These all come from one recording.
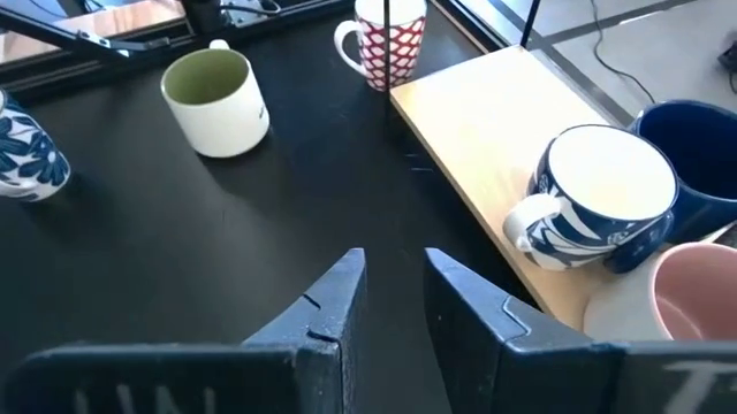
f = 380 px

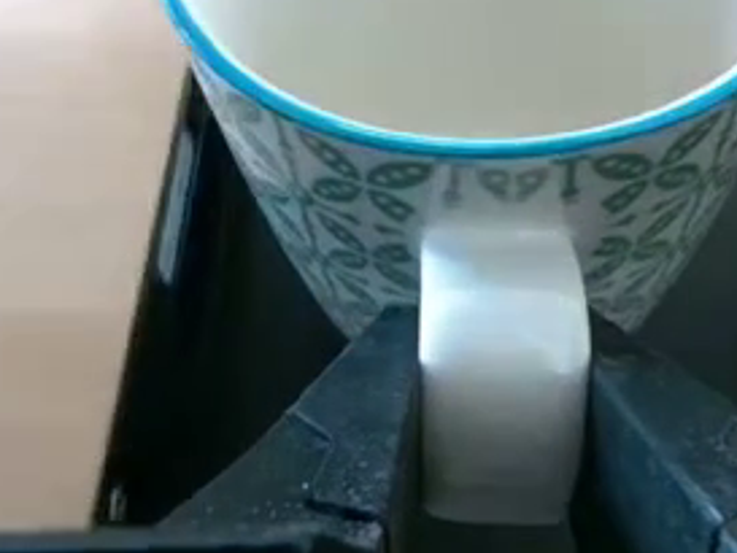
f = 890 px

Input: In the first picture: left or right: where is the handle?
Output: right
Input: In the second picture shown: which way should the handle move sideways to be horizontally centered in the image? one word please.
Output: left
